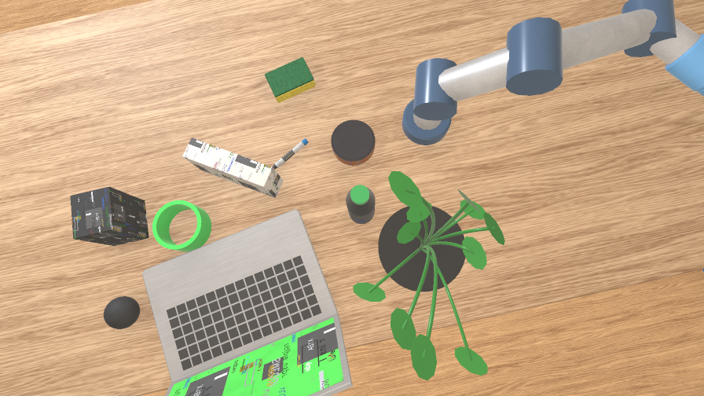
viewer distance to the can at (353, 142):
76.1 cm.
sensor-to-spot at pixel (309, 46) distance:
85.1 cm.
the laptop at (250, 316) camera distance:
71.8 cm.
